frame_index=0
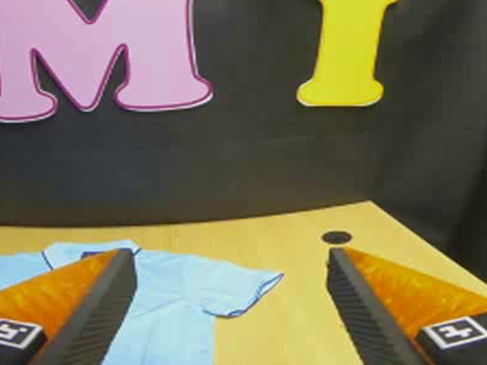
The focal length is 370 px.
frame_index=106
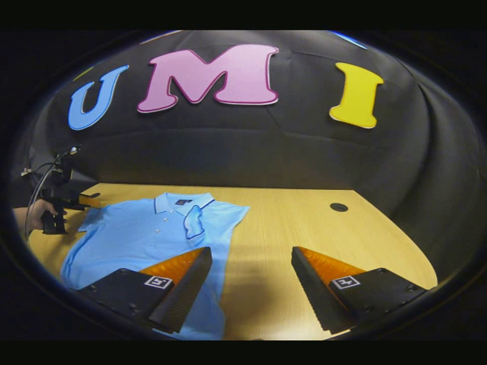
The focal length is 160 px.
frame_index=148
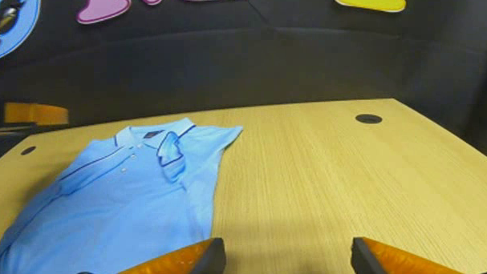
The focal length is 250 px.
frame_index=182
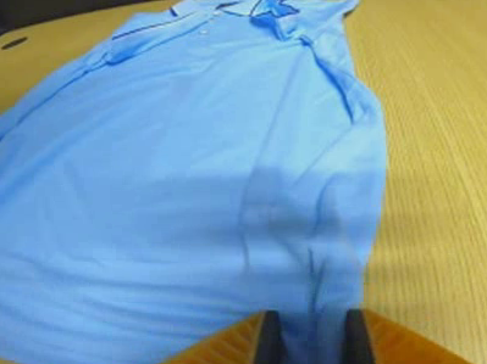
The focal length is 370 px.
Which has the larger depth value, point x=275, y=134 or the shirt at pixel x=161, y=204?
point x=275, y=134
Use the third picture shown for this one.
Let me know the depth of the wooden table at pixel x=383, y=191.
roughly 251 millimetres
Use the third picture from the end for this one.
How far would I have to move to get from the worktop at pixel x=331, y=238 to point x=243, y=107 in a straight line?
roughly 405 millimetres
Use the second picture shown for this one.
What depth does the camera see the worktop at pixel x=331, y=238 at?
roughly 265 millimetres
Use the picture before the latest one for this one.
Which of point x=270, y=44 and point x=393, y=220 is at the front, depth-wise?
point x=393, y=220
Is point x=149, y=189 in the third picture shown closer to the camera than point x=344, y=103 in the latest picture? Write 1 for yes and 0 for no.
0
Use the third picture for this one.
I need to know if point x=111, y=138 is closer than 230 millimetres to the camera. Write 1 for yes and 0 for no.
0
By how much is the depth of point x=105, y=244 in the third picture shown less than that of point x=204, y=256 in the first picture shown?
425 millimetres
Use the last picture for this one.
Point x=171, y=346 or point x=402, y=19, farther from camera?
point x=402, y=19
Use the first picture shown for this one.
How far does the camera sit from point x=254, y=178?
roughly 702 millimetres
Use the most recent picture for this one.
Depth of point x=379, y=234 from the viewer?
roughly 169 millimetres
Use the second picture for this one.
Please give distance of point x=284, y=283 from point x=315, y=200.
roughly 328 millimetres
